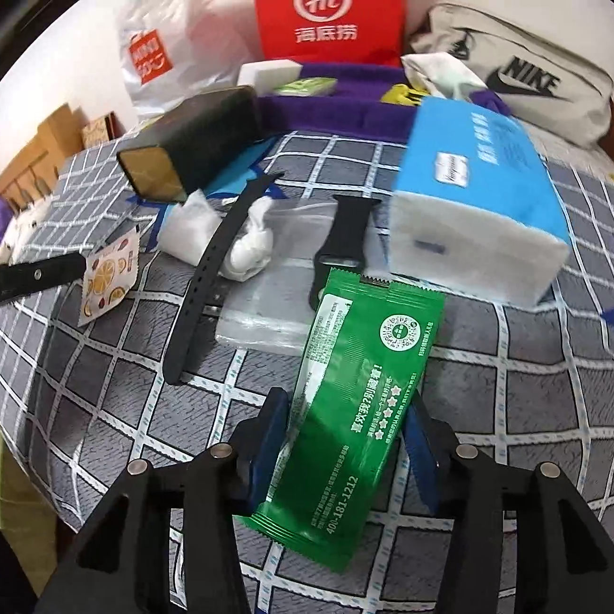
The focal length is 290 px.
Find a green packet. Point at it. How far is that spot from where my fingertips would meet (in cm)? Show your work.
Where the fingertips would meet: at (345, 401), depth ~ 12.9 cm
Green packet: at (366, 402), depth ~ 10.9 cm
Forward = object depth - fingertip depth = 10.9 - 12.9 = -2.0 cm
Right of the fingertips ~ 0.8 cm
Down from the fingertips ~ -0.5 cm
Distance = sqrt(forward**2 + right**2 + down**2) = sqrt((-2.0)**2 + 0.8**2 + (-0.5)**2) = 2.2 cm
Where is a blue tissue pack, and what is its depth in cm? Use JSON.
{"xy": [474, 199], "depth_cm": 10.5}
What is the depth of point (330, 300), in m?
0.126
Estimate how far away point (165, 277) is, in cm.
15.8
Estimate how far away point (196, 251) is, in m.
0.153
